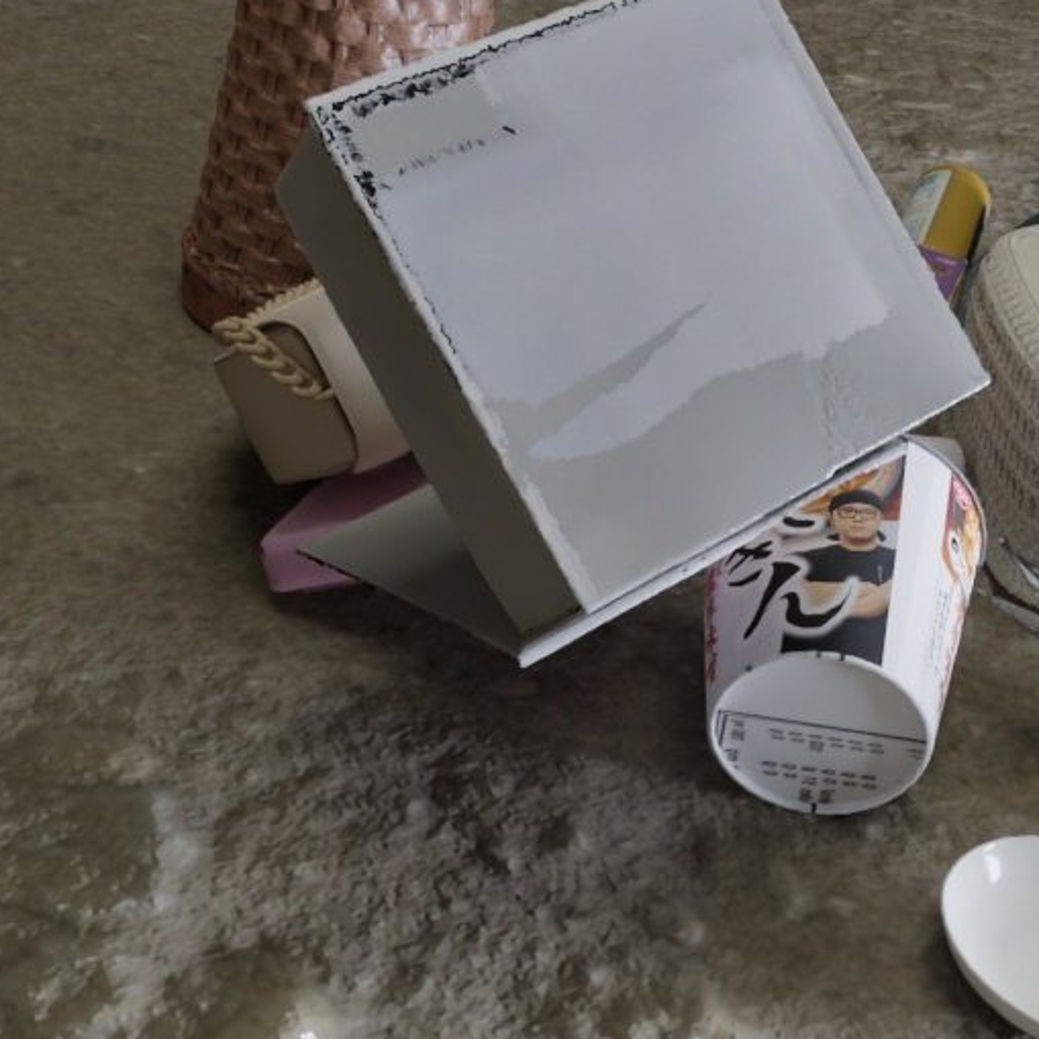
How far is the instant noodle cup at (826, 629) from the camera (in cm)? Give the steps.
Edge pixels: (917, 439), (821, 816)
True span ≈ 15.6 cm
Span in the image = √((917 - 821)² + (816 - 439)²) = 389 px
Focal length ≈ 1870 px
Depth = focal length × true span / span in the image = 1870 × 15.6 / 389 = 75.0 cm
